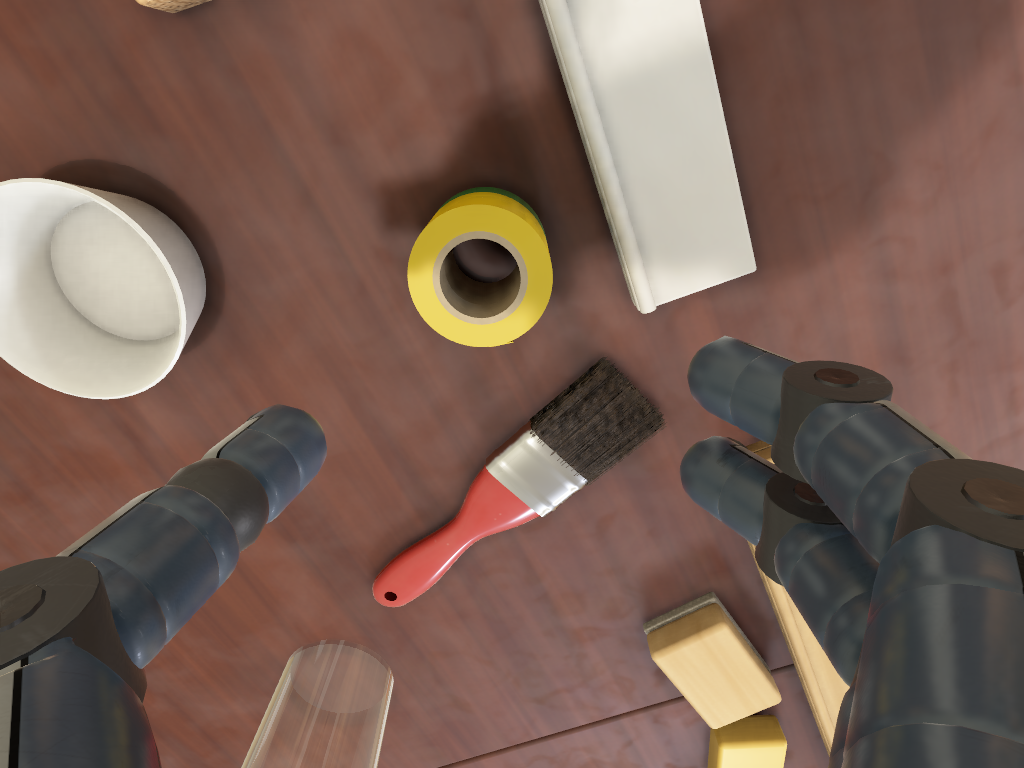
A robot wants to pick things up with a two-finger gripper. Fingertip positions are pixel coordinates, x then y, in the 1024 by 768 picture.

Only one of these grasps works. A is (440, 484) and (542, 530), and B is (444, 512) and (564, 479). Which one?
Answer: A

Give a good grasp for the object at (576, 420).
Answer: [[456, 465], [533, 528]]

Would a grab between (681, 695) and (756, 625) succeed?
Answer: Yes

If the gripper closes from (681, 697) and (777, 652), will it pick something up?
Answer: Yes

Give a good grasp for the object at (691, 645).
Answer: [[661, 679], [775, 643]]

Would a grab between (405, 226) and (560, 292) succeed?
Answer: Yes

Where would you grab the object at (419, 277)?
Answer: [[395, 241], [569, 282]]

